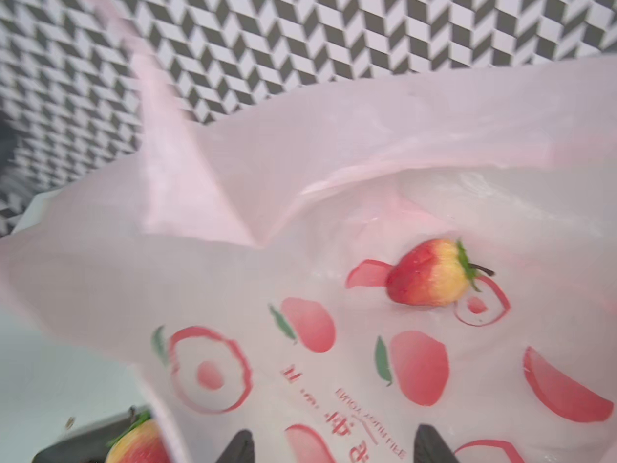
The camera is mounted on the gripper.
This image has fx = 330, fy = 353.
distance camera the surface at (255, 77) The surface at (255, 77) sits 45.8 centimetres from the camera.
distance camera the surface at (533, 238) The surface at (533, 238) sits 29.3 centimetres from the camera.
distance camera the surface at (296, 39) The surface at (296, 39) sits 41.9 centimetres from the camera.
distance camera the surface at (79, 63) The surface at (79, 63) sits 45.9 centimetres from the camera.
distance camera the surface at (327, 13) The surface at (327, 13) sits 39.5 centimetres from the camera.
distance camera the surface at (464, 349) The surface at (464, 349) sits 26.1 centimetres from the camera.
